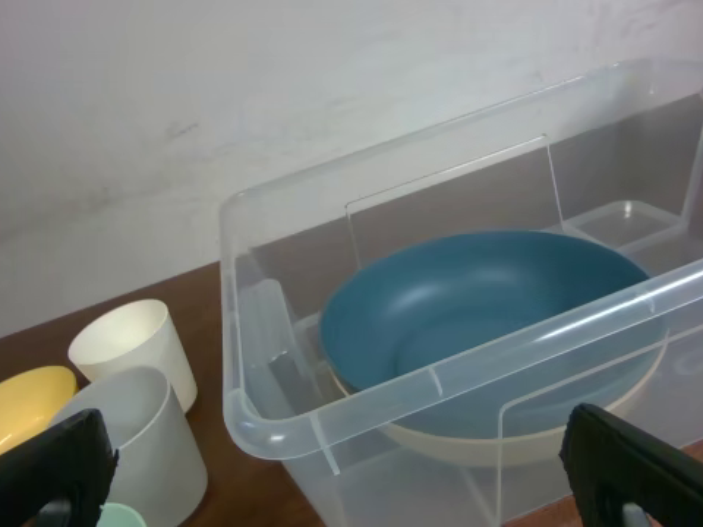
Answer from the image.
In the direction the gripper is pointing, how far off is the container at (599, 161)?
369 millimeters
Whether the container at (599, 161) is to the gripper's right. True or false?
True
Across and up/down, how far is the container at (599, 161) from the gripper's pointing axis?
240 millimeters right; 36 millimeters down
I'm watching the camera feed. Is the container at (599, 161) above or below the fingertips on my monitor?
Above
